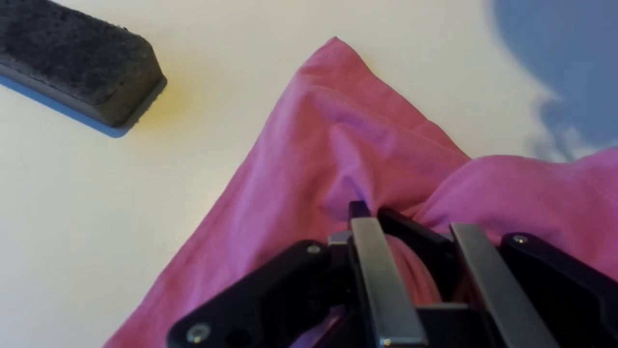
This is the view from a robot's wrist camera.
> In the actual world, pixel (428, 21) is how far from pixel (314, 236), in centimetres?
19 centimetres
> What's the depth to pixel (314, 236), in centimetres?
17 centimetres
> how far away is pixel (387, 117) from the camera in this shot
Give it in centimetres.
21 centimetres
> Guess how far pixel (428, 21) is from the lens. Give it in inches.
10 inches
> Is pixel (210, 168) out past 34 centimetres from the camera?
nope
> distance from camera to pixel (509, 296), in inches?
3 inches
